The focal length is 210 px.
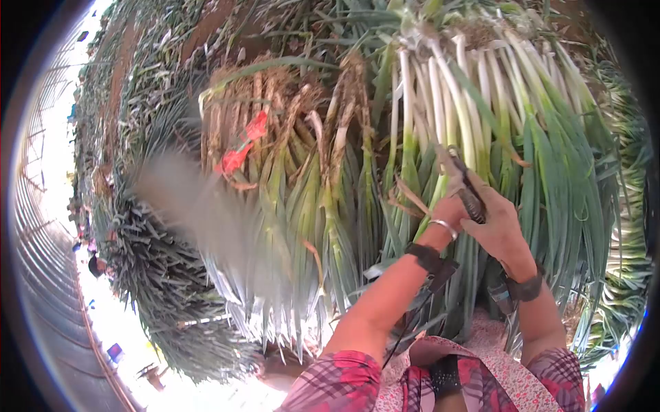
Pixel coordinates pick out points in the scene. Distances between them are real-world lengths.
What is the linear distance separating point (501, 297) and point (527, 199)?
0.233 m

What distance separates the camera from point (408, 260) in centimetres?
32.1

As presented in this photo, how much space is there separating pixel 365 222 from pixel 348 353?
43.8cm

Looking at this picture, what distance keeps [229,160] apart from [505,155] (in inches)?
26.55

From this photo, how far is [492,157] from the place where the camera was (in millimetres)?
381

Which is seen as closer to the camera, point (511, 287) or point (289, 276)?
point (511, 287)

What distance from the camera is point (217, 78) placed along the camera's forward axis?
463mm

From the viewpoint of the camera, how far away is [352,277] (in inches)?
24.02

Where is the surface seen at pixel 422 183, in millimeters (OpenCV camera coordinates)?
(210, -72, 492)

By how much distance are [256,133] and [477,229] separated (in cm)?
46.9

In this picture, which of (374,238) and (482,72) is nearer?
(482,72)

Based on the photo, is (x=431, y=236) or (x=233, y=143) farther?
(x=233, y=143)

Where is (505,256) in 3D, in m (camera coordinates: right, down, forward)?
(0.238, 0.064, 0.227)

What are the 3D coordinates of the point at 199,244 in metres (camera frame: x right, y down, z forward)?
(-0.462, 0.106, 0.594)

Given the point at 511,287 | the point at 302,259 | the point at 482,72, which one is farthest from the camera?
the point at 302,259

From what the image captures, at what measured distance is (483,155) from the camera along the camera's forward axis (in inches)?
15.04

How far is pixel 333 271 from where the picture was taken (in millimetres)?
591

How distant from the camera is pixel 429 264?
1.039ft

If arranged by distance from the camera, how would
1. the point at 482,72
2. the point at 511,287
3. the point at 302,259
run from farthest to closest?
the point at 302,259, the point at 482,72, the point at 511,287

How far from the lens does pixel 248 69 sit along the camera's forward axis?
0.454m

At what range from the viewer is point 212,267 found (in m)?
0.601

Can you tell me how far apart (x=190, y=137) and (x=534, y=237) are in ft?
4.459

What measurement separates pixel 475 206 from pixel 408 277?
0.501ft
